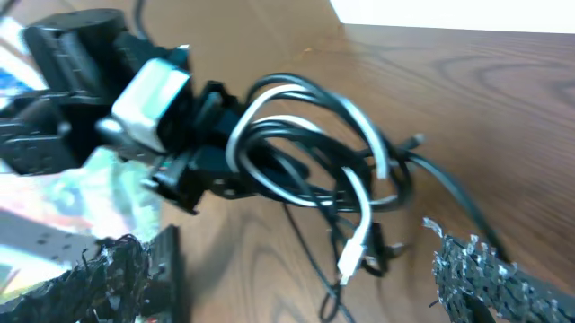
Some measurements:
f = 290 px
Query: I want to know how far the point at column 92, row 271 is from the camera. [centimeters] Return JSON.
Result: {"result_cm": 7.0}
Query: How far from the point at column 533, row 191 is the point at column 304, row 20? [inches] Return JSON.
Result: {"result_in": 31.9}
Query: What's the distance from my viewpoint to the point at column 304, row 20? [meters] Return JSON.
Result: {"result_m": 0.929}
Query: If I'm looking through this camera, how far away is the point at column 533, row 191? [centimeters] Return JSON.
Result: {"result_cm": 30.9}
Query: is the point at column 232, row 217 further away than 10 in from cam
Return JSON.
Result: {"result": true}
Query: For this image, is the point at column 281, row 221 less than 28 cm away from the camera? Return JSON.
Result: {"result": false}
